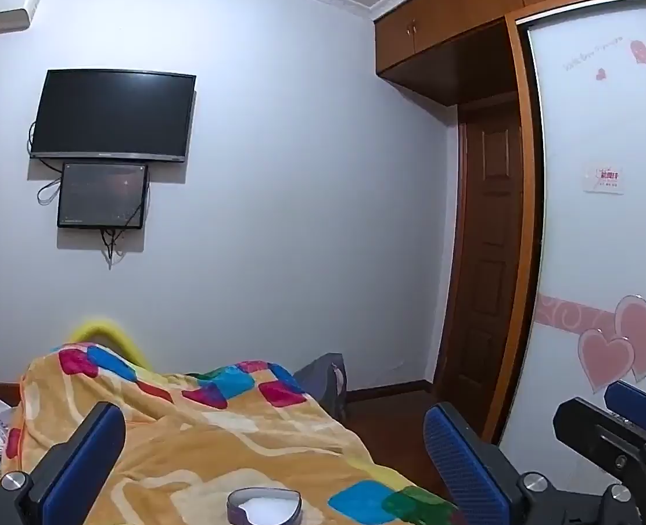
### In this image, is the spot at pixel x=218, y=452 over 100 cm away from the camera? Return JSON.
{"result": false}

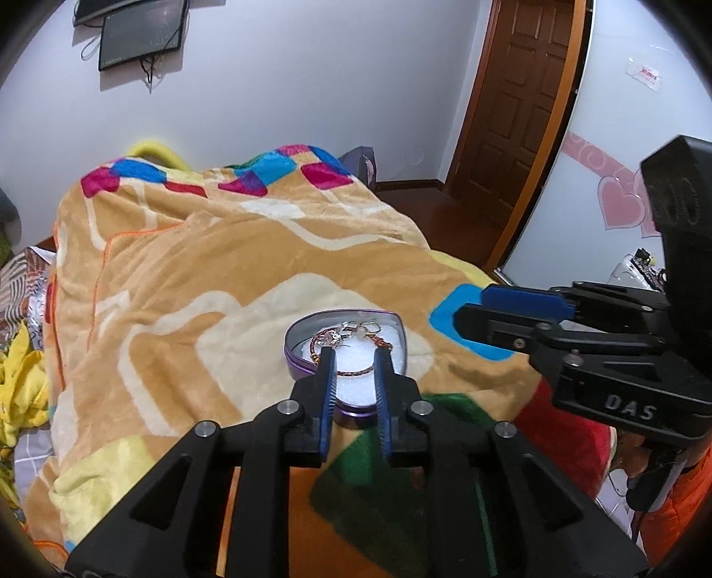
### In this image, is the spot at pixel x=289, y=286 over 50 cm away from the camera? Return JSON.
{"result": false}

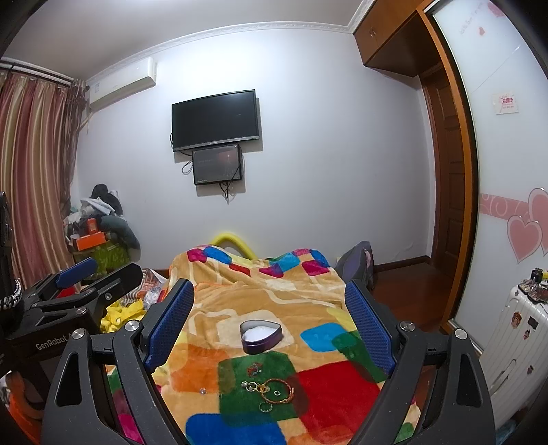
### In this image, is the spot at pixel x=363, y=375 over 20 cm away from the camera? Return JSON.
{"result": true}

